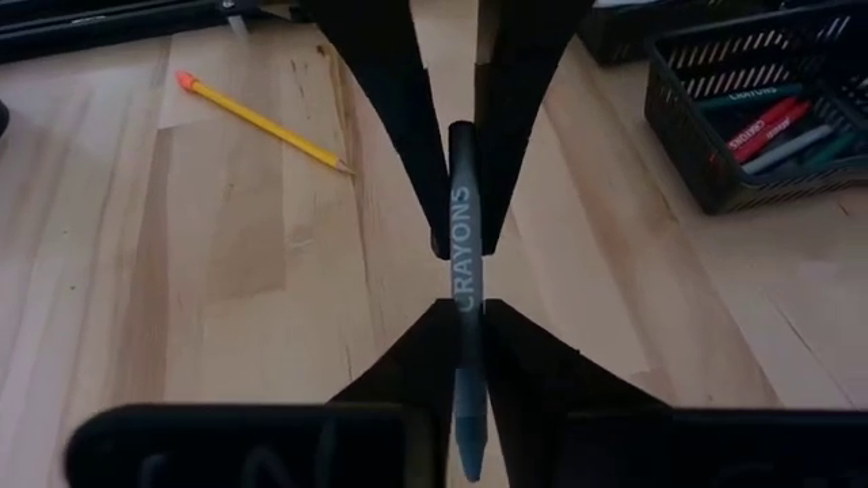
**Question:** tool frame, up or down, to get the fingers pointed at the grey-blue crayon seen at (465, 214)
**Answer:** It's up.

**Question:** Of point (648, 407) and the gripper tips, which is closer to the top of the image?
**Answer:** The gripper tips are closer to the top edge than point (648, 407).

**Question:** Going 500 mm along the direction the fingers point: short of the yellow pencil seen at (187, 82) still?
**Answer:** No.

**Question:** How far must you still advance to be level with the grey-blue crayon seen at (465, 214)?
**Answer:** 0.7 cm from the fingertips.

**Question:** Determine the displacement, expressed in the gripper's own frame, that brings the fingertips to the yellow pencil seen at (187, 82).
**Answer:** Move 20.5 cm to the left, 6.1 cm up and 26.6 cm forward.

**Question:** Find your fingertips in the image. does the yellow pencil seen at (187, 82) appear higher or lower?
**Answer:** In the image, the yellow pencil seen at (187, 82) appears higher than the fingertips.

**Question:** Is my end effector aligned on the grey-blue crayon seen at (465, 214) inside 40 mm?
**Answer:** Yes.

